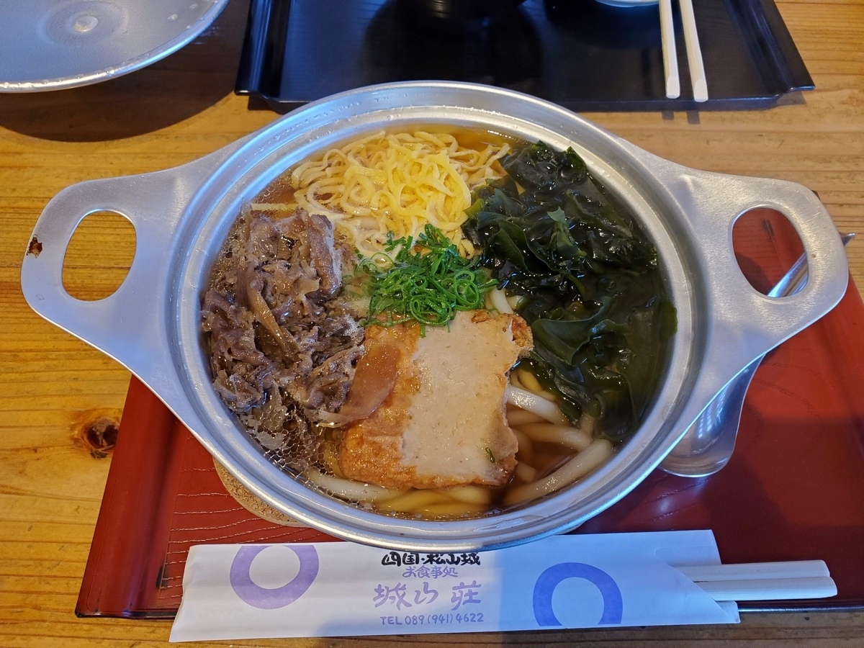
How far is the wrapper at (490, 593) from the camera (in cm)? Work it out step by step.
Edge pixels: (174, 620), (735, 603)
Actual size ~ 20.9 cm
Apparent size = sqrt((735 - 174)**2 + (620 - 603)**2) = 561 px
Focal length ~ 650 px
Depth = focal length * actual size / apparent size = 650 * 20.9 / 561 = 24.2 cm
